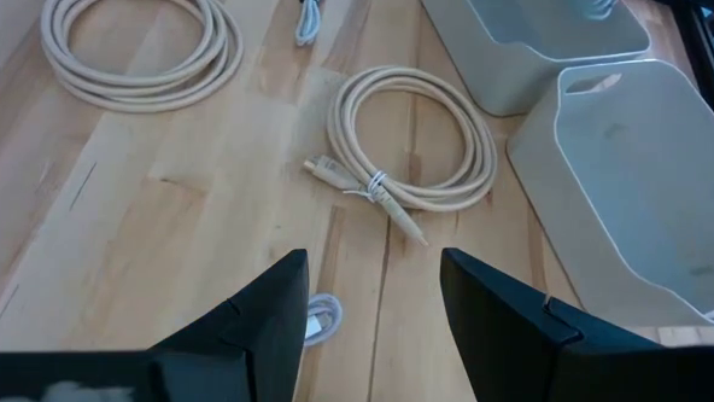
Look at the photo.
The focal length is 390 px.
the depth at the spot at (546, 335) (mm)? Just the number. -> 66
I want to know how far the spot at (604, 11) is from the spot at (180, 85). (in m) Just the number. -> 0.380
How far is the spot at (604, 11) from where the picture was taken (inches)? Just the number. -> 14.4
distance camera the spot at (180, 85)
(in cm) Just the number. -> 29.6
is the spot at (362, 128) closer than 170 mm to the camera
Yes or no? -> No
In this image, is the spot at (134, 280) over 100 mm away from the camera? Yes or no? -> Yes
